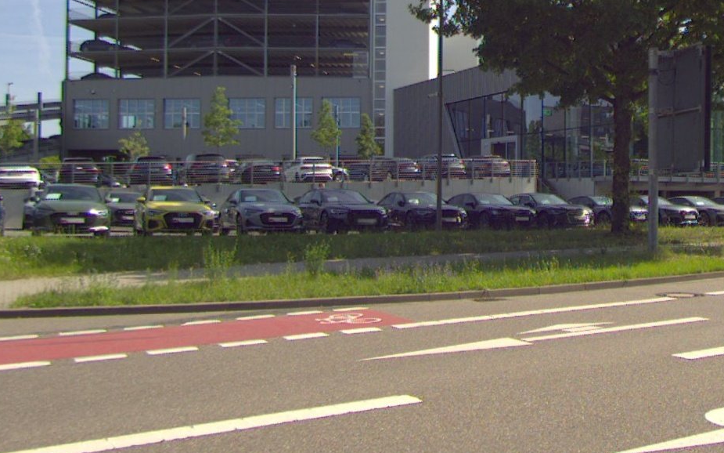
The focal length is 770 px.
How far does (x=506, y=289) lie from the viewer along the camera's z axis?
12.5m

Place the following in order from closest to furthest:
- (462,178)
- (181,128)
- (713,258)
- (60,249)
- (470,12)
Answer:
(713,258)
(60,249)
(470,12)
(462,178)
(181,128)

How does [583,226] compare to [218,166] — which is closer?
[583,226]

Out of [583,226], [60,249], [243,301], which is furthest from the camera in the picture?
[583,226]

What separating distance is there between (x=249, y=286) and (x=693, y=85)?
34.0 feet

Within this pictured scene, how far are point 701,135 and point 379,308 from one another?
9.35m

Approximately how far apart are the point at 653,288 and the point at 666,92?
655cm

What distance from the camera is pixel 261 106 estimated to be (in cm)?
8140

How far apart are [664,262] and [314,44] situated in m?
68.7

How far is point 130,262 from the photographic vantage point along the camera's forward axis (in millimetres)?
15964

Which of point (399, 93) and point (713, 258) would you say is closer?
point (713, 258)

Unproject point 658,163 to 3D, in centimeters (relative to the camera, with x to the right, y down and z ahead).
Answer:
(682, -137, 1692)

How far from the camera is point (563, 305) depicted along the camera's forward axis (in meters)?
10.4

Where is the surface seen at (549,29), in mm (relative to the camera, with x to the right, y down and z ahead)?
(5417, -5464, 21556)

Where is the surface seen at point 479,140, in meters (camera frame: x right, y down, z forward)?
(9.63, -6.70, 62.01)

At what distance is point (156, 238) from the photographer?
18270mm

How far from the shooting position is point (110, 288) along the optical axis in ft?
40.5

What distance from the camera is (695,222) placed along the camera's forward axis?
82.4 ft

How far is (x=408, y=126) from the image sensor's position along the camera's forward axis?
74.5m

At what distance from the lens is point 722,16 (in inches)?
737

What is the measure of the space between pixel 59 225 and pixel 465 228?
10242 millimetres

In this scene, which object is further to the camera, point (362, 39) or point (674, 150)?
point (362, 39)

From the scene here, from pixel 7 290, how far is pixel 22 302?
47.7 inches
